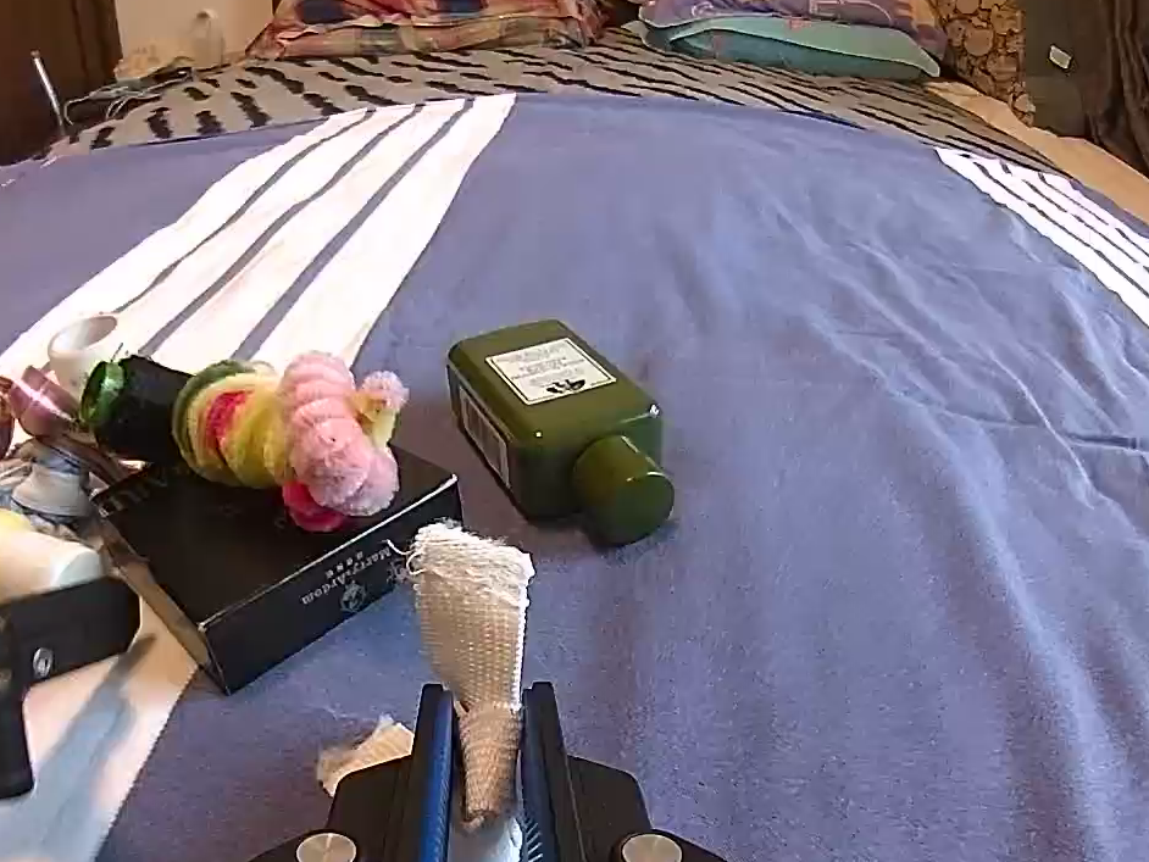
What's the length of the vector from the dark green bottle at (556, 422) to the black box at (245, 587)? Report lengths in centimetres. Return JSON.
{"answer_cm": 8.3}
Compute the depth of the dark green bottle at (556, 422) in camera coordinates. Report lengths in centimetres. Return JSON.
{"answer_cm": 18.2}
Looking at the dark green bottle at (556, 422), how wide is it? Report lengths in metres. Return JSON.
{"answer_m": 0.043}
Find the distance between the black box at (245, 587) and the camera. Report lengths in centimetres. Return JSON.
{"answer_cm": 15.0}
